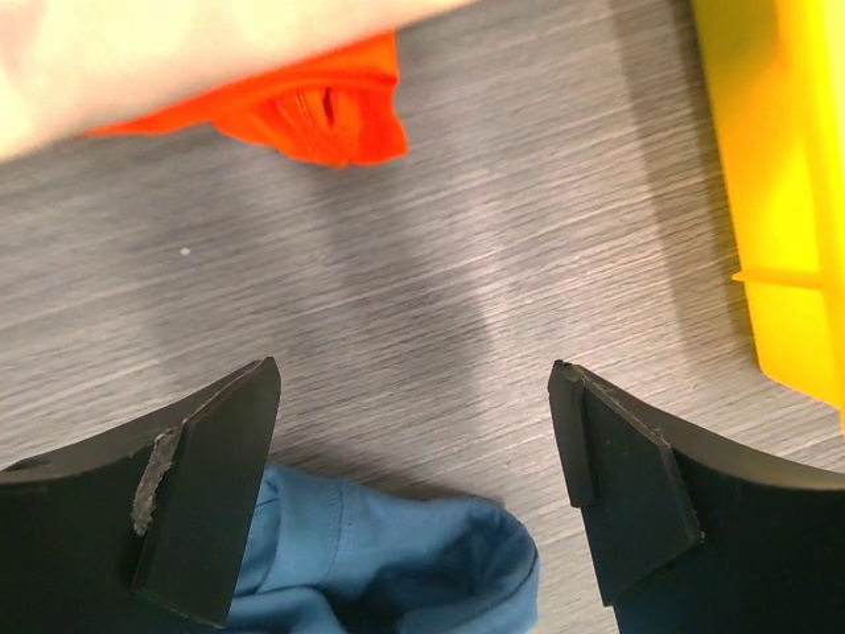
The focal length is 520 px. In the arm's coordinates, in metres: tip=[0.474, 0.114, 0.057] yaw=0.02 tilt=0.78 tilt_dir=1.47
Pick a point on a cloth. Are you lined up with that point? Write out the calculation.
Cloth: at (345, 558)
Where the gripper would land if lowered vertically: (404, 356)
Error right in the image: about -0.021 m
Error up in the image: about -0.066 m
Image right, in the arm's axes = (cos(yaw), sin(yaw)) = (cos(0.02), sin(0.02)) = (1.000, 0.020)
Image up, in the arm's axes = (-sin(yaw), cos(yaw)) = (-0.020, 1.000)
Move = error right * image right + error up * image up = -0.021 * (1.000, 0.020) + (-0.066) * (-0.020, 1.000) = (-0.020, -0.066) m
New position = tip + move = (0.474, 0.114) + (-0.020, -0.066) = (0.454, 0.048) m
Length of the move = sqrt((-0.020)^2 + (-0.066)^2) = 0.069 m
Lined up (within 0.02 m)? 0.069 >= 0.02, so no
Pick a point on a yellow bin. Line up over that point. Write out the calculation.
Yellow bin: at (773, 53)
Where the gripper would land if lowered vertically: (404, 356)
Error right in the image: about 0.104 m
Error up in the image: about 0.095 m
Image right, in the arm's axes = (cos(yaw), sin(yaw)) = (cos(0.02), sin(0.02)) = (1.000, 0.020)
Image up, in the arm's axes = (-sin(yaw), cos(yaw)) = (-0.020, 1.000)
Move = error right * image right + error up * image up = 0.104 * (1.000, 0.020) + 0.095 * (-0.020, 1.000) = (0.102, 0.097) m
New position = tip + move = (0.474, 0.114) + (0.102, 0.097) = (0.576, 0.211) m
Length of the move = sqrt(0.102^2 + 0.097^2) = 0.141 m
Lined up before moving (within 0.02 m)? 0.141 >= 0.02, so no
